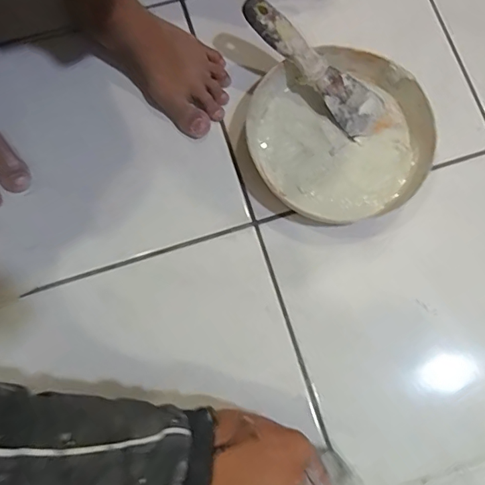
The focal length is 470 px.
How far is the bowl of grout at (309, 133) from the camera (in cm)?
52.7
